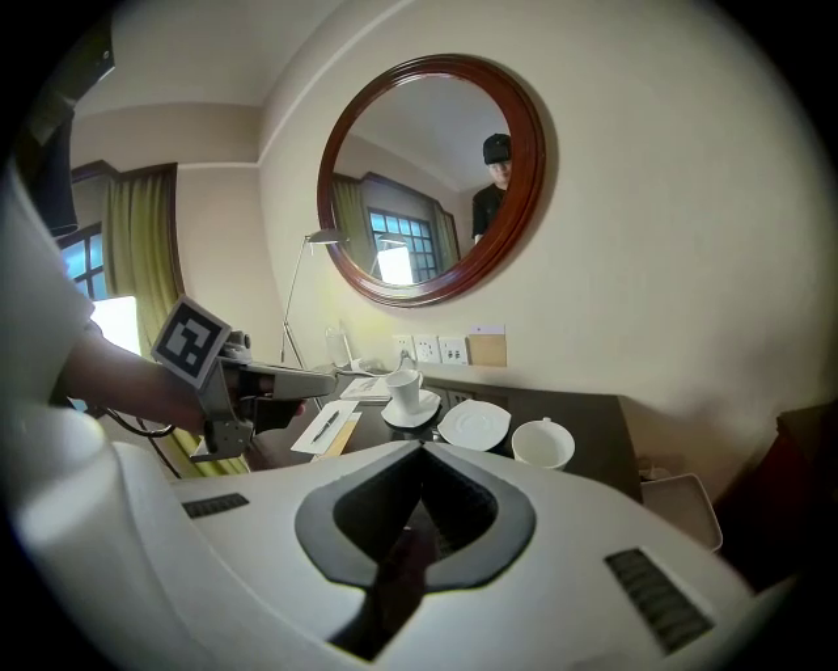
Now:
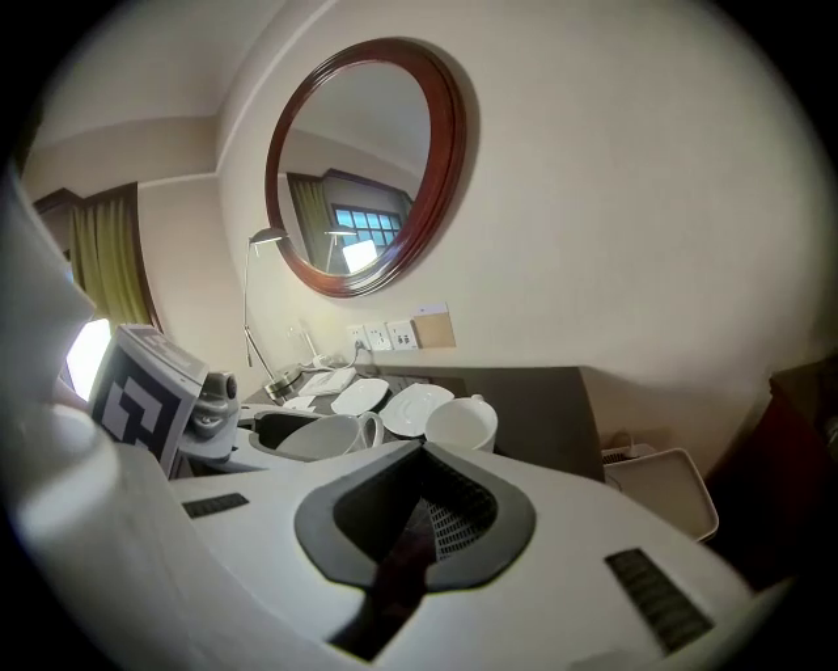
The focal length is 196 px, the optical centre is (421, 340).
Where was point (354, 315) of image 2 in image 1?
[402, 324]
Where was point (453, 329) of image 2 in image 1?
[507, 350]
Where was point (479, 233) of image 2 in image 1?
[547, 267]
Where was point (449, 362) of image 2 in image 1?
[499, 381]
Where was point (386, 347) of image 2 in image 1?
[434, 360]
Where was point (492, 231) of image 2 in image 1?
[559, 266]
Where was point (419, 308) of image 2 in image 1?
[476, 327]
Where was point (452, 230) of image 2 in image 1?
[521, 259]
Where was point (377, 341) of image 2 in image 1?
[425, 353]
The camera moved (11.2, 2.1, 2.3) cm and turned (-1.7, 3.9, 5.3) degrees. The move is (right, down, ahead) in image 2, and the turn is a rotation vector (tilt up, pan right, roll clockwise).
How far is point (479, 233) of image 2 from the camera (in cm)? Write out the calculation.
In image 1: (547, 267)
Lens distortion: too large to triangulate
Depth: about 35.8 cm
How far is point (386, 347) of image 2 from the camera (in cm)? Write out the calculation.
In image 1: (434, 360)
Lens distortion: small
Without the rotation = (434, 360) rotated by (1.7, -3.9, -5.3) degrees = (422, 353)
Disparity in x = 422 - 386 = 36 px
Pixels from centre = 422 - 421 = 1 px
Depth = (focal length * move right - pixels from centre * move ahead) / disparity = (196 * 11.2 - 1 * 2.3) / 36 = (2195.2 - 2.3) / 36 = 2192.9 / 36 = 60.9 cm
